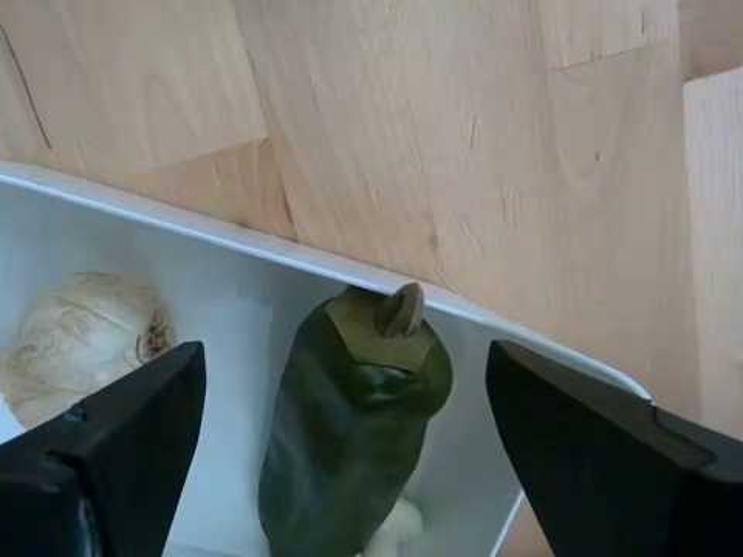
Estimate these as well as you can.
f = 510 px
If you push the white garlic located at (70, 351) toward the centre of the photo, on which side of it are you, left or right? Left
In a left-right flipped copy of this image, is the gripper to the right or left of the white garlic located at (70, 351)? Left
